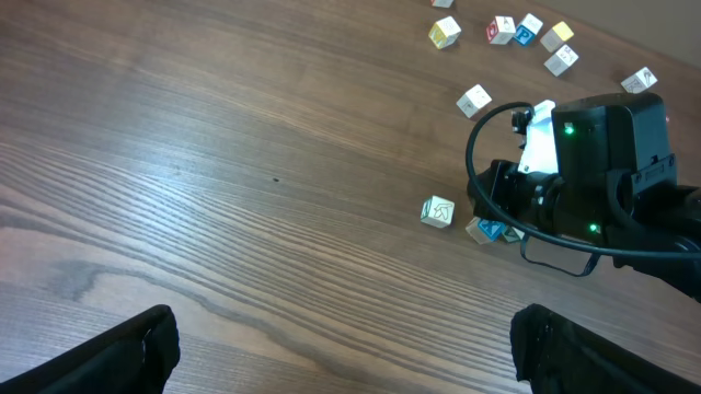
Q1. Which of the pale cube seen at column 563, row 59 or the bird cube seen at column 439, row 208 survives longer if the picture is cropped downward from its top? Format: JSON
A1. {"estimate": "the bird cube"}

Q2. Would the pale cube seen at column 563, row 59 survive a crop that discards the left half of the image? Format: JSON
A2. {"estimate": "yes"}

Q3. Sweeping the pale cube seen at column 563, row 59 away from the bird cube seen at column 439, row 208 means moving it which way in the image, left or right? Format: JSON
A3. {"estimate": "right"}

